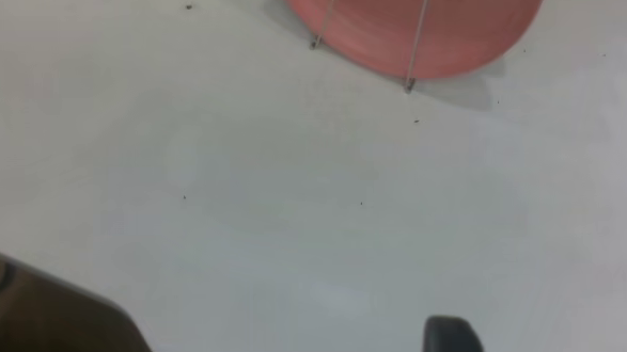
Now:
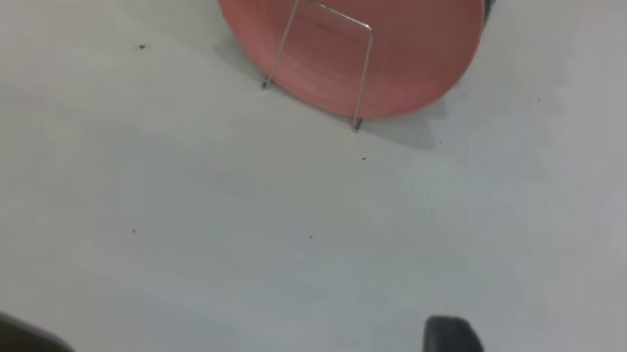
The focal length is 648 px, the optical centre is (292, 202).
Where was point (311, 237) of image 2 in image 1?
[362, 204]
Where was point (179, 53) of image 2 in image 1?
[227, 14]
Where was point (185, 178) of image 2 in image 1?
[234, 144]
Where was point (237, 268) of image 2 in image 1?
[287, 235]
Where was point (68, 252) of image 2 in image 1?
[121, 219]
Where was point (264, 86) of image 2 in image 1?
[313, 46]
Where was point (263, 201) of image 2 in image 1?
[313, 166]
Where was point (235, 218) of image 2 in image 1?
[285, 184]
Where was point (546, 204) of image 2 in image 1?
[610, 167]
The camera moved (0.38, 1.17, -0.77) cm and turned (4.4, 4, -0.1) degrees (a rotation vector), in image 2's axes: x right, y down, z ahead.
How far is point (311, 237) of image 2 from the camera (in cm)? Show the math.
In image 1: (362, 204)
Lens distortion: small
Without the rotation = (362, 204) rotated by (-4.4, -4, 0.1) degrees = (317, 254)
Shift in y = 254 - 237 = 17 px
Pixels from centre = 254 - 202 = 52 px
Depth = (focal length * move down - pixels from centre * move ahead) / shift = (648 * 1.17 - 52 * (-0.77)) / 17 = (758.16 - (-40.04)) / 17 = 798.2 / 17 = 47.0 cm
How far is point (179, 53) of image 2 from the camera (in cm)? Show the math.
In image 1: (227, 14)
Lens distortion: small
Without the rotation = (227, 14) rotated by (-4.4, -4, 0.1) degrees = (183, 65)
Shift in y = 65 - 53 = 12 px
Pixels from centre = 65 - 202 = -137 px
Depth = (focal length * move down - pixels from centre * move ahead) / shift = (648 * 1.17 - (-137) * (-0.77)) / 12 = (758.16 - 105.49) / 12 = 652.67 / 12 = 54.4 cm
